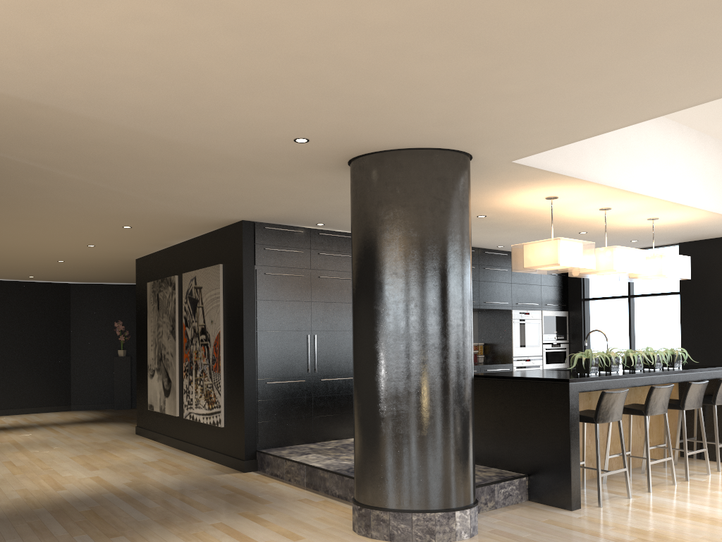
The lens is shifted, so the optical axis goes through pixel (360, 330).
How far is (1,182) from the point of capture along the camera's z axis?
5.10 metres

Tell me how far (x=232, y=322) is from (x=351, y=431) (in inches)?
77.2

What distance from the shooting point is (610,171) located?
5.51 meters

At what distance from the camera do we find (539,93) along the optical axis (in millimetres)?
3404

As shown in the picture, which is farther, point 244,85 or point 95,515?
point 95,515

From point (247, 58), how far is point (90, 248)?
21.6 ft

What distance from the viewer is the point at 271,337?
6.93m

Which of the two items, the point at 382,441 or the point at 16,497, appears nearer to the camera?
the point at 382,441

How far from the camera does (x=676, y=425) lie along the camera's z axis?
7.24m

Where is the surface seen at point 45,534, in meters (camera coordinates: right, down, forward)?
(-2.33, 1.51, 4.60)

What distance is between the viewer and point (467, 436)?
14.5 ft

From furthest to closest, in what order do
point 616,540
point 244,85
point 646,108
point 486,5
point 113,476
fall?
point 113,476 → point 616,540 → point 646,108 → point 244,85 → point 486,5

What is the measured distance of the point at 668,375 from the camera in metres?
6.02

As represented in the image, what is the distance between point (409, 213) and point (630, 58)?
1.73m

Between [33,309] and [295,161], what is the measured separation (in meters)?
10.4

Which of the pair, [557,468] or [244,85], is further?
[557,468]

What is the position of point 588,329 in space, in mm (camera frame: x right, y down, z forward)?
(3683, -24, 10082)

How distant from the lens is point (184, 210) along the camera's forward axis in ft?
20.6

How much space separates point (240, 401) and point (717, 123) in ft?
19.1

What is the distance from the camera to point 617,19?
8.61 feet

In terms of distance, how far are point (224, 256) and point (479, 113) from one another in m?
4.15

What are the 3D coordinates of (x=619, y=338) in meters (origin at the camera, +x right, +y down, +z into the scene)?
(4.01, 0.12, 9.65)

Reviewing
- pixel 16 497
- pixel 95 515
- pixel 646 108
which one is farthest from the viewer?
pixel 16 497
